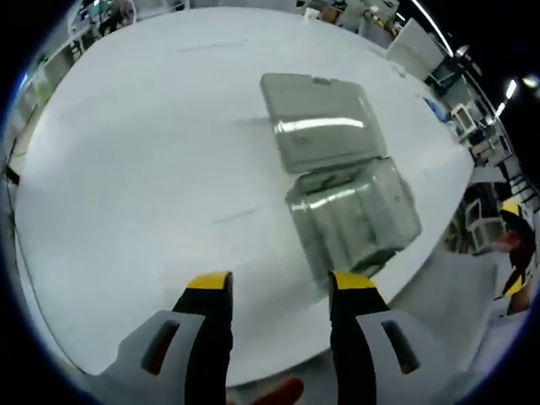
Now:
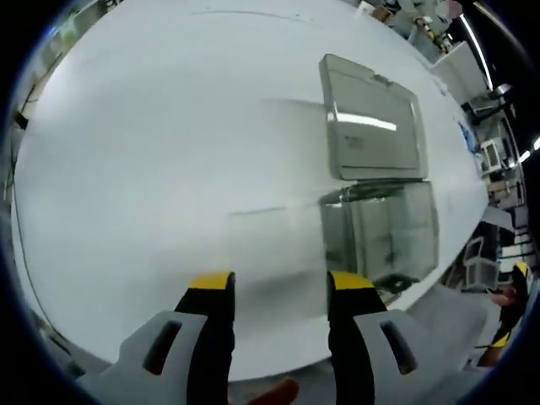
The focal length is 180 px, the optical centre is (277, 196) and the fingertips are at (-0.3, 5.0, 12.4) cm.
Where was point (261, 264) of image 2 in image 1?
[250, 261]
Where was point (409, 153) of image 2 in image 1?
[362, 138]
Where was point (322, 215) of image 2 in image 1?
[293, 208]
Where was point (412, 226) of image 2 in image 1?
[383, 203]
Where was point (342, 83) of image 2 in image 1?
[283, 95]
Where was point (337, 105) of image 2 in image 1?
[281, 117]
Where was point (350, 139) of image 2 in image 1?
[300, 140]
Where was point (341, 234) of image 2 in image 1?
[313, 221]
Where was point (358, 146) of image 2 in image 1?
[308, 144]
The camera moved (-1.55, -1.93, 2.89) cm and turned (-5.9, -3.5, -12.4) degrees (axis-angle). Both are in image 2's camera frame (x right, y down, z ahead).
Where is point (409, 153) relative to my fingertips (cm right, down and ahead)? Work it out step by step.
In image 1: (362, 138)
Lens distortion: too large to triangulate
Estimated depth ≈ 16.8 cm
Right of the camera ≈ 15.8 cm
Down from the camera ≈ -5.0 cm
Offset = (right, down, depth) - fingertips = (15.8, -5.0, 16.8) - (-0.3, 5.0, 12.4) = (16.1, -10.0, 4.4) cm
Is that point where the fingertips would close? no
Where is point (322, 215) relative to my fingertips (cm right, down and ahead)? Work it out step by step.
In image 1: (293, 208)
Lens distortion: small
Without the rotation = (293, 208) rotated by (5.9, 3.5, 12.4) degrees = (303, 194)
Disparity in y = 194 - 215 = -21 px
Pixels from centre = 194 - 196 = -2 px
Depth = (focal length × move down - pixels from centre × move ahead) / disparity = (180 × (-1.93) - (-2) × 2.89) / (-21) = (-347.4 - (-5.78)) / (-21) = -341.62 / (-21) = 16.3 cm
Right of the camera ≈ 4.2 cm
Down from the camera ≈ 1.8 cm
Offset = (right, down, depth) - fingertips = (4.2, 1.8, 16.3) - (-0.3, 5.0, 12.4) = (4.5, -3.2, 3.9) cm
Is that point where the fingertips would close? no
